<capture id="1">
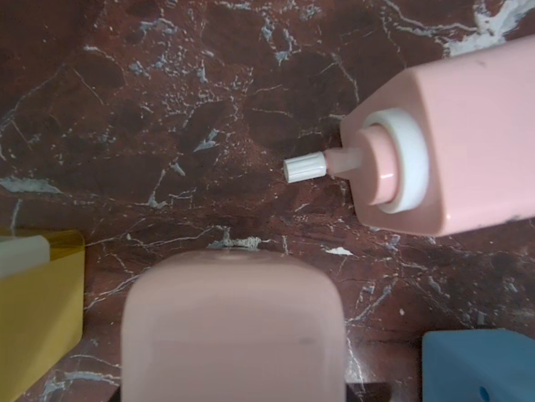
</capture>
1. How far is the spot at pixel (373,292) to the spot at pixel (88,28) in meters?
0.212
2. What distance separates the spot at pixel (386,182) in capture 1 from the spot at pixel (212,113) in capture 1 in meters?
0.102
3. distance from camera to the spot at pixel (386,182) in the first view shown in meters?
0.109
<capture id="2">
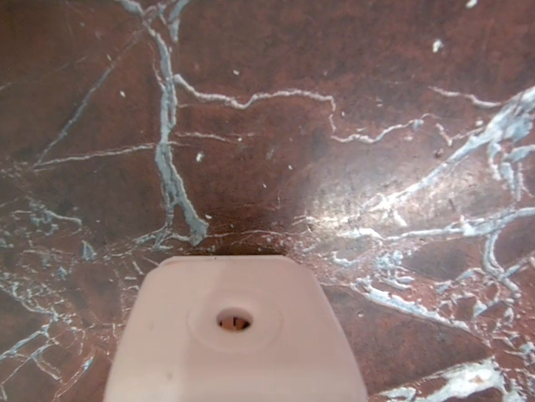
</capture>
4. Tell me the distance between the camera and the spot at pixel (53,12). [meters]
0.104
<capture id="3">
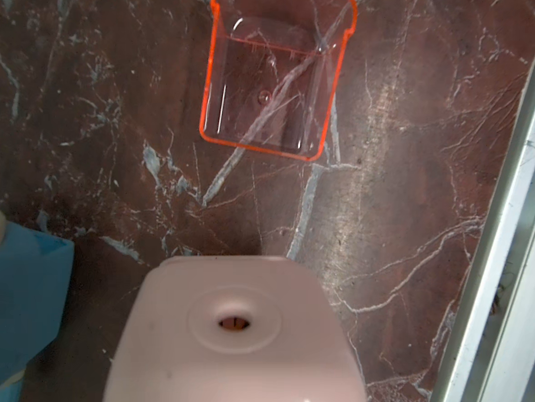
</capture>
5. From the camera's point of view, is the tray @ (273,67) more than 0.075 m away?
Yes
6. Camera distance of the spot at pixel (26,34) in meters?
0.140
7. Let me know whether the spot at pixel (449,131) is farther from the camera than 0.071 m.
Yes
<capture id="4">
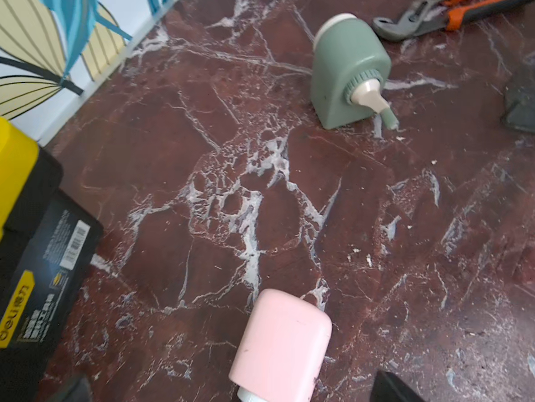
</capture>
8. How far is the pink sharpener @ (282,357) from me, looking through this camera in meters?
0.198
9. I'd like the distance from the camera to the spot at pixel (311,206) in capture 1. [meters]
0.176
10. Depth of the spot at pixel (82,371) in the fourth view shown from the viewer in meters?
0.263
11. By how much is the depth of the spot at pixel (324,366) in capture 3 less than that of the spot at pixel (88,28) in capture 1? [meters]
0.098
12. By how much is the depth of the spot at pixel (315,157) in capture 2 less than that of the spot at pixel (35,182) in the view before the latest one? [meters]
0.022
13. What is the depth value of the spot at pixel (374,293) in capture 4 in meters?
0.291
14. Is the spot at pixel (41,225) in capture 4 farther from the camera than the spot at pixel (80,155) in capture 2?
Yes
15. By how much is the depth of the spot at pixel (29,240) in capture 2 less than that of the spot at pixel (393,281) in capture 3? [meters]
0.040
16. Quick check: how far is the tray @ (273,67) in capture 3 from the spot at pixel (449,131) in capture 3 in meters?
0.091
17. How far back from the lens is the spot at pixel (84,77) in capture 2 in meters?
0.110
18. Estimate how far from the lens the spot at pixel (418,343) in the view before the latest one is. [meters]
0.169
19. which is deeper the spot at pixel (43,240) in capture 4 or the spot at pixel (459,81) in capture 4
spot at pixel (459,81) in capture 4
